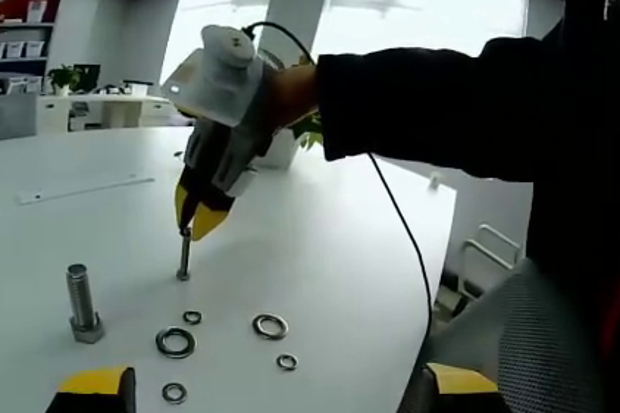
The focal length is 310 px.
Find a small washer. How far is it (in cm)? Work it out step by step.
Position in the image: (262, 318)
Edges: (252, 320), (287, 332)
Apparent size = sqrt((287 - 252)**2 + (332 - 320)**2) = 37 px
True size ~ 3.6 cm
Distance = focal length * true size / apparent size = 310 * 3.6 / 37 = 30.2 cm
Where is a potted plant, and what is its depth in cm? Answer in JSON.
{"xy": [66, 78], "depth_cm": 217.1}
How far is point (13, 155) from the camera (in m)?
0.584
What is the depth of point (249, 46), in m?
0.190
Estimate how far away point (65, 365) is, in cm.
18.9
